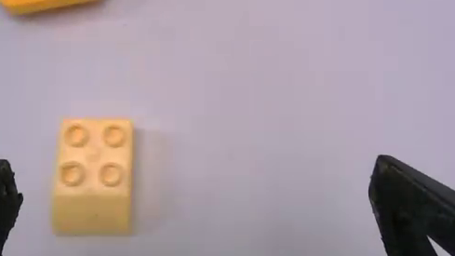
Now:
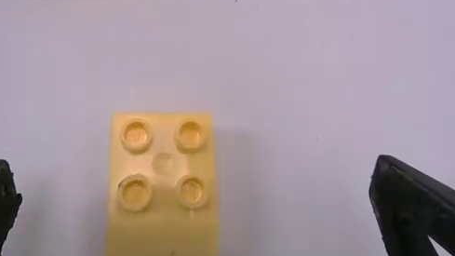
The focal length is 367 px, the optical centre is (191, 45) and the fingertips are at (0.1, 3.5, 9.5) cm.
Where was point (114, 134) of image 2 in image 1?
[60, 134]
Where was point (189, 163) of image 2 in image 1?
[110, 154]
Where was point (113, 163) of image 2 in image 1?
[59, 153]
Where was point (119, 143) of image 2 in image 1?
[63, 140]
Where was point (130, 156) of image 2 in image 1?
[70, 149]
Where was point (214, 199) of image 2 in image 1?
[126, 179]
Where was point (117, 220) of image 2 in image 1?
[59, 191]
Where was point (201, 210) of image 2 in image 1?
[115, 186]
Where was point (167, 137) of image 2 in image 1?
[97, 136]
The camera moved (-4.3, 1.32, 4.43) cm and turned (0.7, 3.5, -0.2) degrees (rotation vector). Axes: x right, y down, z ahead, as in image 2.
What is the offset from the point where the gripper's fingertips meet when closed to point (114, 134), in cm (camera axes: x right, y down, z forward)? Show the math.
In image 1: (60, 134)
Lens distortion: small
Without the rotation = (60, 134) rotated by (-0.7, -3.5, 0.2) degrees = (33, 140)
Parallax in x = 33 - 114 = -81 px
Pixels from centre = 33 - 191 = -158 px
Depth = (focal length · move right - pixels from centre · move ahead) / parallax = (367 · (-4.3) - (-158) · 4.43) / (-81) = (-1578.1 - (-699.94)) / (-81) = -878.16 / (-81) = 10.8 cm
Right of the camera = (x - centre x) · depth / focal length = (114 - 191) · 10.8 / 367 = -2.3 cm
Down from the camera = (y - centre y) · depth / focal length = (134 - 45) · 10.8 / 367 = 2.6 cm
From the fingertips = (right, down, depth) - fingertips = (-2.3, 2.6, 10.8) - (0.1, 3.5, 9.5) = (-2.4, -0.9, 1.3) cm
Between the fingers? no
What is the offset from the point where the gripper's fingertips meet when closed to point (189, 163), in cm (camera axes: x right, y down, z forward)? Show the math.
In image 1: (110, 154)
Lens distortion: small
Without the rotation = (110, 154) rotated by (-0.7, -3.5, 0.2) degrees = (85, 160)
Parallax in x = 85 - 189 = -104 px
Pixels from centre = 85 - 191 = -106 px
Depth = (focal length · move right - pixels from centre · move ahead) / parallax = (367 · (-4.3) - (-106) · 4.43) / (-104) = (-1578.1 - (-469.58)) / (-104) = -1108.52 / (-104) = 10.7 cm
Right of the camera = (x - centre x) · depth / focal length = (189 - 191) · 10.7 / 367 = -0.1 cm
Down from the camera = (y - centre y) · depth / focal length = (163 - 45) · 10.7 / 367 = 3.4 cm
From the fingertips = (right, down, depth) - fingertips = (-0.1, 3.4, 10.7) - (0.1, 3.5, 9.5) = (-0.2, -0.1, 1.2) cm
Between the fingers? maybe
